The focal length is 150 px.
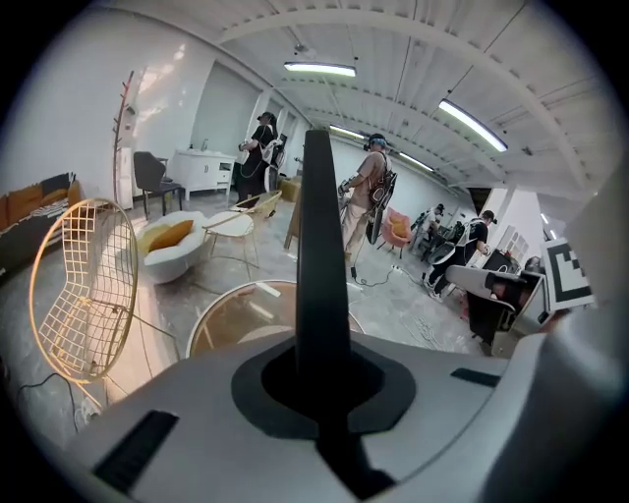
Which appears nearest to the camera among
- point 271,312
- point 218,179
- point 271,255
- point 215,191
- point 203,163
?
point 271,312

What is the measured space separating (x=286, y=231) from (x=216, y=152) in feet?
7.232

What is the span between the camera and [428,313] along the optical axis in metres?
1.565

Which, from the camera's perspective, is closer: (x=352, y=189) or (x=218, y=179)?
(x=352, y=189)

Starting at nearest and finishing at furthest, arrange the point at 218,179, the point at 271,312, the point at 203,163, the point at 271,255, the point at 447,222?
the point at 271,312 → the point at 271,255 → the point at 203,163 → the point at 218,179 → the point at 447,222

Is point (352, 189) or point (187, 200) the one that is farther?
point (187, 200)

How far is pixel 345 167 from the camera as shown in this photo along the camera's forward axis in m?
4.511

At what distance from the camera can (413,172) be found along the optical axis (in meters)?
3.896

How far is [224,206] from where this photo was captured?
2.210 metres

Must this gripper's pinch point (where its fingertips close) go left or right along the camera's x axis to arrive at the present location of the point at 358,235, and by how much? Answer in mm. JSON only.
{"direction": "right", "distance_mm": 554}

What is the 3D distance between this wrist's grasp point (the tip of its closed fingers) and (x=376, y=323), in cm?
136.3

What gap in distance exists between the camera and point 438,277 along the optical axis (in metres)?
2.032

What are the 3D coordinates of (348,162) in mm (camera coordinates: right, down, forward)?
(1119, -3002, 4439)

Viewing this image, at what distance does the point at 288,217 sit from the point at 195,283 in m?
2.006

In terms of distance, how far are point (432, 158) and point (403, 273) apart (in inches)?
139.89

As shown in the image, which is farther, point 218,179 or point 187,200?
point 218,179

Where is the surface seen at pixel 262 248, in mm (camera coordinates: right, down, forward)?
(-573, -53, 1599)

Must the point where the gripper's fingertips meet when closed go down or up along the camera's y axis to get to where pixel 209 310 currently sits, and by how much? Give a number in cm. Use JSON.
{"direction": "down", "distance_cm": 14.1}

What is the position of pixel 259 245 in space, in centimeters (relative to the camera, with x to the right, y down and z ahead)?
(-61.9, -8.8, 162.9)

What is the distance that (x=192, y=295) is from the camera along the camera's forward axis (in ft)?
2.719

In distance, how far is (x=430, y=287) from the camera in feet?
6.961

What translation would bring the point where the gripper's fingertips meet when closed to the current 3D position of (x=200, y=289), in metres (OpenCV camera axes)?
(-0.823, 0.207, 0.783)

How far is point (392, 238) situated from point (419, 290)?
43.19 inches

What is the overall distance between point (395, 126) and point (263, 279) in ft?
14.348

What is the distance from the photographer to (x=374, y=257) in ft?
7.999

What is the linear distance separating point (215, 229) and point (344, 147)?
17.012 feet

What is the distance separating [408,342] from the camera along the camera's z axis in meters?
1.117
